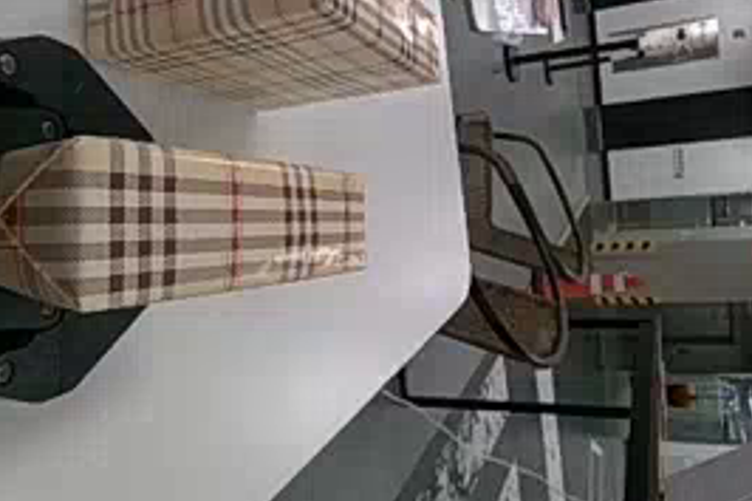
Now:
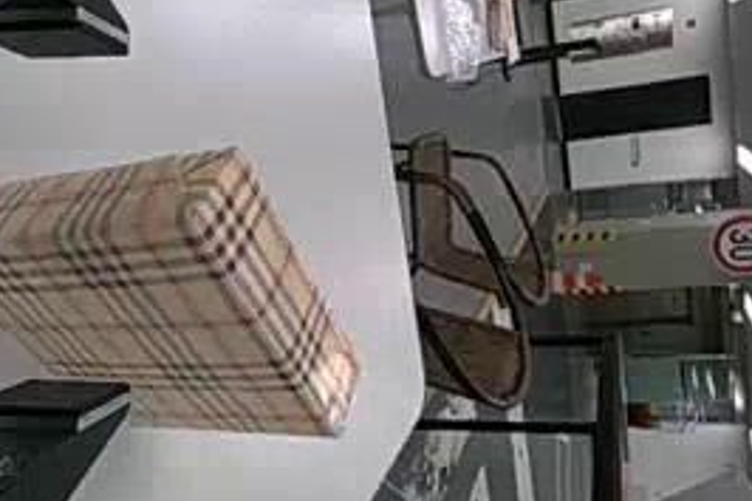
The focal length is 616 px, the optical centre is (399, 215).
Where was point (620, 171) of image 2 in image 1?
[663, 182]
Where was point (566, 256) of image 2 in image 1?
[605, 259]
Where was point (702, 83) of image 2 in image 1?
[750, 95]
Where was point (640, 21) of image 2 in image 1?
[685, 31]
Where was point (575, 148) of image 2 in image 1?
[616, 158]
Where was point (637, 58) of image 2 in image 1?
[681, 68]
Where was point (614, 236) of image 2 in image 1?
[655, 245]
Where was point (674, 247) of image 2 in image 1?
[716, 259]
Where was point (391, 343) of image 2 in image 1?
[442, 219]
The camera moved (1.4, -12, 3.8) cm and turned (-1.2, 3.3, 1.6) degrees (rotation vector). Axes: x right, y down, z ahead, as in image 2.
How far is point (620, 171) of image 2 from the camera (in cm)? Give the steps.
Match in image 1: (663, 182)
Lens distortion: small
With the camera's turn undone = (663, 182) rotated by (1.2, -3.3, -1.6) degrees = (621, 163)
Parallax in y = 163 - 171 = -8 px, too small to triangulate
Estimated depth ≈ 963.5 cm
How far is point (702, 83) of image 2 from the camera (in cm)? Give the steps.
Match in image 1: (750, 95)
Lens distortion: small
With the camera's turn undone = (750, 95) rotated by (1.2, -3.3, -1.6) degrees = (702, 76)
Parallax in y = 76 - 83 = -7 px, too small to triangulate
Estimated depth ≈ 905.9 cm
